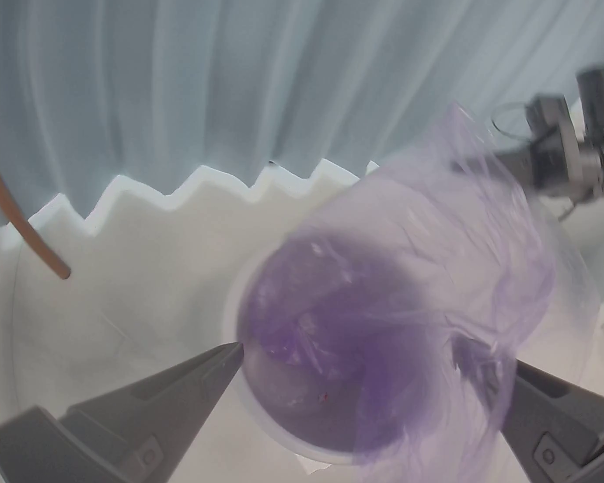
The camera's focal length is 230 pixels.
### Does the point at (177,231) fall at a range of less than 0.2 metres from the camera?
No

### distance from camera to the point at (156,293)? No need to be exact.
Approximately 0.38 metres

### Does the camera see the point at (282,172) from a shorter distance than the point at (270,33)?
No

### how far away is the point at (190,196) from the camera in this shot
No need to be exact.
Approximately 0.53 metres

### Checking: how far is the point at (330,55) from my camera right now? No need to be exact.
Approximately 0.37 metres

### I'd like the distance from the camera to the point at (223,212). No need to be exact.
Approximately 0.53 metres

